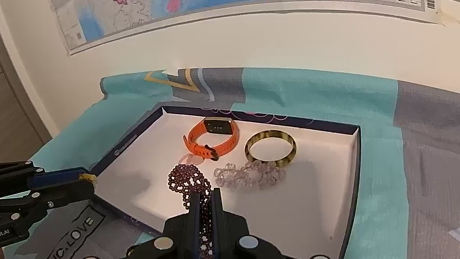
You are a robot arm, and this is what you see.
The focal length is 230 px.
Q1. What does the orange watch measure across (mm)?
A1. 69 mm.

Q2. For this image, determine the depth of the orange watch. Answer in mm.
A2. 323 mm.

